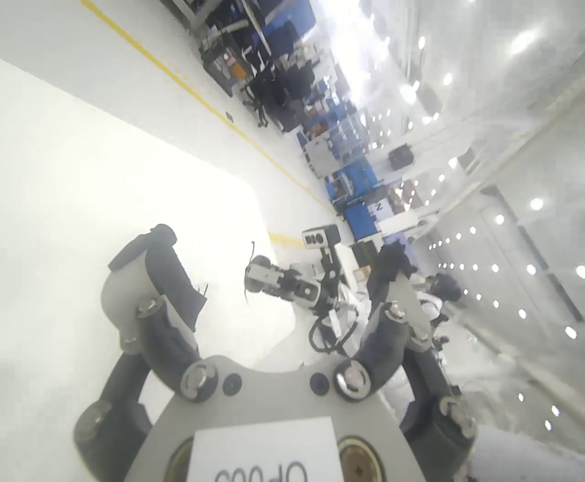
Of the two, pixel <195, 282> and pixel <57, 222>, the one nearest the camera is pixel <57, 222>.
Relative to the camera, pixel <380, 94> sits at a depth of 5263 mm.
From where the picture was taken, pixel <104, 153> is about 382 mm away.
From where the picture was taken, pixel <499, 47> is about 3303 mm away.
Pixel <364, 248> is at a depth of 3116 mm.
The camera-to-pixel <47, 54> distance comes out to 1031 mm.
